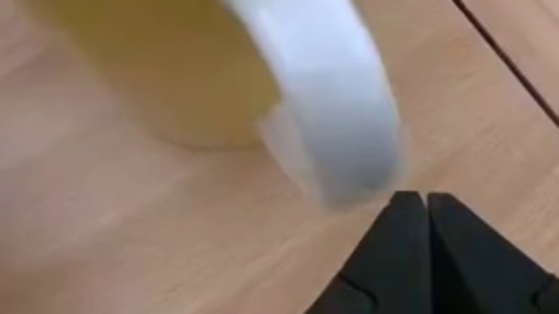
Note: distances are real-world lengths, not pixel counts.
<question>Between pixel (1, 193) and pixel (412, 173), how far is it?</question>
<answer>I get 4.7 in.</answer>
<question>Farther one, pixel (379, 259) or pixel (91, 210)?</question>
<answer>That would be pixel (91, 210).</answer>
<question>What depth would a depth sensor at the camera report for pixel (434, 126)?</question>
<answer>It's about 7.7 in away.</answer>
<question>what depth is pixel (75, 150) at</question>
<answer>8.1 in from the camera.</answer>
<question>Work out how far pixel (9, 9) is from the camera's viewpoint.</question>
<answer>I'd estimate 8.9 in.</answer>
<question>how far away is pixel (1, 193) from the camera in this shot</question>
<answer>The camera is 8.1 in from pixel (1, 193).</answer>
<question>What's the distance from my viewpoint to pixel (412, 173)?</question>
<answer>That's 7.6 in.</answer>
